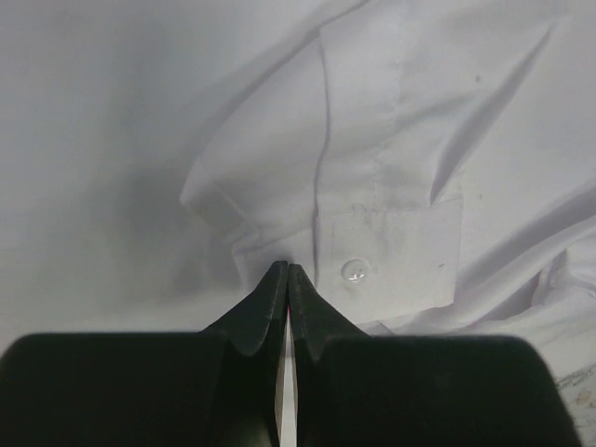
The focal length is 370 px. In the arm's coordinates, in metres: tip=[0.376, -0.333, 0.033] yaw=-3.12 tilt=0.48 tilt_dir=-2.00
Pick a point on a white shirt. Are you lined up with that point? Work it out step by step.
White shirt: pixel (400, 144)
Going straight down, the gripper lands at: (282, 258)
Gap right in the picture ≈ 0.046 m
Gap up in the picture ≈ 0.049 m
Picture right, in the arm's axes = (cos(yaw), sin(yaw)) = (cos(-3.12), sin(-3.12)) = (-1.000, -0.022)
Picture up, in the arm's axes = (-sin(yaw), cos(yaw)) = (0.022, -1.000)
Move = gap right × picture right + gap up × picture up = 0.046 × (-1.000, -0.022) + 0.049 × (0.022, -1.000) = (-0.045, -0.050) m
Goal = tip + move = (0.376, -0.333) + (-0.045, -0.050) = (0.331, -0.383) m
Length of the move = √((-0.045)² + (-0.050)²) = 0.067 m
Lined up (within 0.02 m)? 0.067 ≥ 0.02, so no
